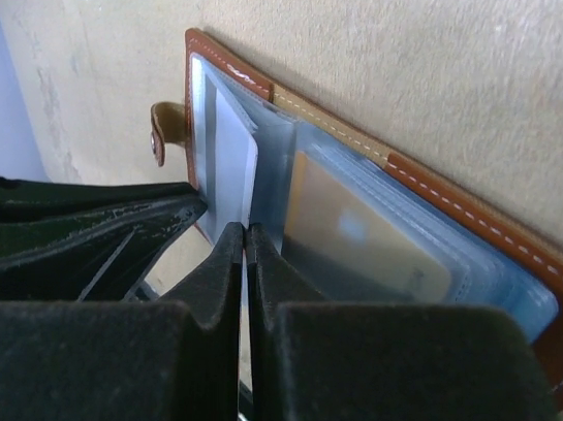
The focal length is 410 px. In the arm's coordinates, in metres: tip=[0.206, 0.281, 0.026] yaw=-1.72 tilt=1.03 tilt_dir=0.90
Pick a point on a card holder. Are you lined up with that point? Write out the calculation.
Card holder: pixel (534, 257)
Going straight down, the gripper lands at: (279, 218)
Error right in the picture ≈ 0.083 m
Error up in the picture ≈ 0.032 m, ignoring height (the point only appears below the landing spot because of the viewpoint)
Picture right, in the arm's axes = (cos(yaw), sin(yaw)) = (cos(-1.72), sin(-1.72)) = (-0.149, -0.989)
Picture up, in the arm's axes = (-sin(yaw), cos(yaw)) = (0.989, -0.149)
Move = error right × picture right + error up × picture up = 0.083 × (-0.149, -0.989) + 0.032 × (0.989, -0.149) = (0.019, -0.087) m
Target = tip + move = (0.206, 0.281) + (0.019, -0.087) = (0.225, 0.194) m
Length of the move = √(0.019² + (-0.087)²) = 0.089 m
Lined up (within 0.02 m)? 0.089 ≥ 0.02, so no
